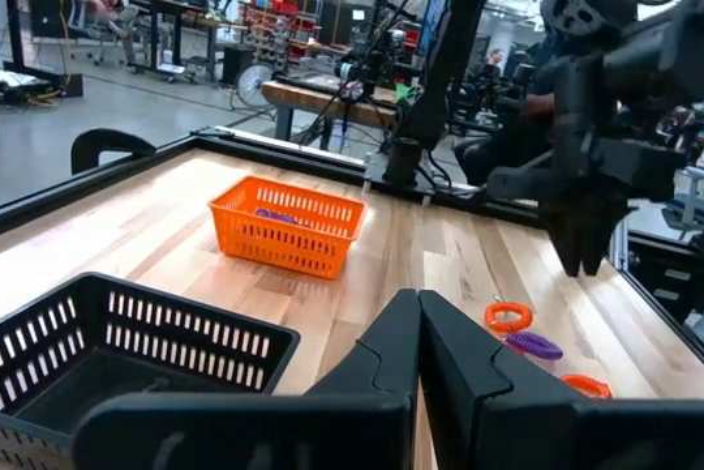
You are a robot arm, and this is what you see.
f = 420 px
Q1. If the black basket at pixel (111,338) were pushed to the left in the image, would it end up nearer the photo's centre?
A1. no

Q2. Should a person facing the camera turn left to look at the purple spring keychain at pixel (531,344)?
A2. yes

